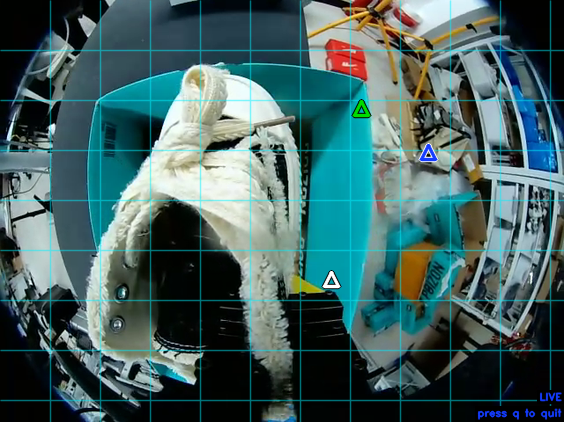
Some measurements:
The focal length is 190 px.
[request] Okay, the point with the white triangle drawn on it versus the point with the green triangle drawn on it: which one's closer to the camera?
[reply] The point with the green triangle drawn on it
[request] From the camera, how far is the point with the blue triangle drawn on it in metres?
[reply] 1.017 metres
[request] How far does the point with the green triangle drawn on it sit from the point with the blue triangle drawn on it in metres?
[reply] 1.355 metres
